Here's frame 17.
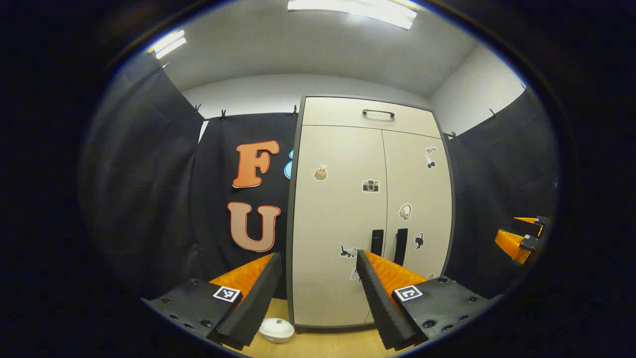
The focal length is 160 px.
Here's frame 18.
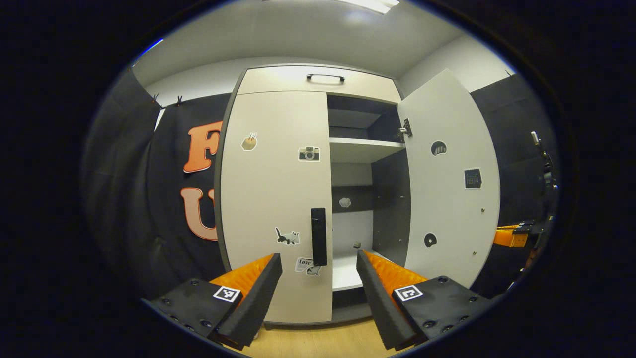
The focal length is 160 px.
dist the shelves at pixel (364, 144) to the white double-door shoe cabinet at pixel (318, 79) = 27.4 centimeters
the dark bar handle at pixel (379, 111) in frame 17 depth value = 49.2 centimeters
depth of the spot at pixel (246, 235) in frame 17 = 88.0 centimeters
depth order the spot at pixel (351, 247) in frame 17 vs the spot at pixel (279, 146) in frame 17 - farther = the spot at pixel (279, 146) in frame 17
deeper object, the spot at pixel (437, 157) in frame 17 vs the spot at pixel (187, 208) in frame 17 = the spot at pixel (187, 208) in frame 17
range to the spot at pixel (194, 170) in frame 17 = 81.9 centimeters
